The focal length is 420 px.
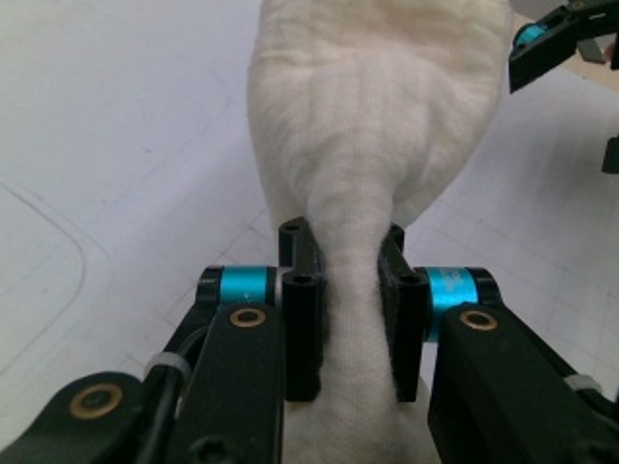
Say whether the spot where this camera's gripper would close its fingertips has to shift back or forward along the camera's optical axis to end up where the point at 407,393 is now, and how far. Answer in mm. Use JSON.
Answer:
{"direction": "back", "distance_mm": 30}

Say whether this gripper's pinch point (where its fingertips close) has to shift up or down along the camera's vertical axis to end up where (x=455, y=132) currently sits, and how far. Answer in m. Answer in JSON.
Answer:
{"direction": "up", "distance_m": 0.035}

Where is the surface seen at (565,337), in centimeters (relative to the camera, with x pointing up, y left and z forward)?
(-4.9, -12.0, 19.9)

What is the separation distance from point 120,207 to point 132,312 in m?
0.055

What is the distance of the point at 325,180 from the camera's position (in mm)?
100

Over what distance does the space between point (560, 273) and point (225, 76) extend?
0.223 meters

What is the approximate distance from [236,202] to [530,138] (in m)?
0.198

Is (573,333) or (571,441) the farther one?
(573,333)

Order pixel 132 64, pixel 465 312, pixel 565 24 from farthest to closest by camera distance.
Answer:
1. pixel 132 64
2. pixel 565 24
3. pixel 465 312

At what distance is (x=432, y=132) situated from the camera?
0.111m

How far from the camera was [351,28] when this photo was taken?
11.2 cm

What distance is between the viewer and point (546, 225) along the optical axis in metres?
0.237

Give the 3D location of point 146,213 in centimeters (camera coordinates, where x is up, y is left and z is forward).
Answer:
(0.9, 7.9, 19.9)

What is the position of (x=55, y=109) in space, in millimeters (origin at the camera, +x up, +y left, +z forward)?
(68, 141, 226)

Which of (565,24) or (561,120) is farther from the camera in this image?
(561,120)

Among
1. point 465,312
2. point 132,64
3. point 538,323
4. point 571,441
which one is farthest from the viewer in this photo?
point 132,64

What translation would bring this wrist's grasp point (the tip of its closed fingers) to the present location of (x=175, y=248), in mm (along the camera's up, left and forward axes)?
(0, 68, 77)

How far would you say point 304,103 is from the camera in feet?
0.349

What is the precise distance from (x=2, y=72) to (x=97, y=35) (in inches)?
2.44

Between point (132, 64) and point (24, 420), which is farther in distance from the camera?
point (132, 64)

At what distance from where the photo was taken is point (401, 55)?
11.2cm

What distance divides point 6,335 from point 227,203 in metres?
0.107

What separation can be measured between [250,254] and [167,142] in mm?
83

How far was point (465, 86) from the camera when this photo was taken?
0.116m

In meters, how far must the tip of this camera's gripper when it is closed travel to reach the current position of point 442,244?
0.121

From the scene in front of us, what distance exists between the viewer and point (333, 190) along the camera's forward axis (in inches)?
3.88

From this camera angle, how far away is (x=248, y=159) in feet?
0.750
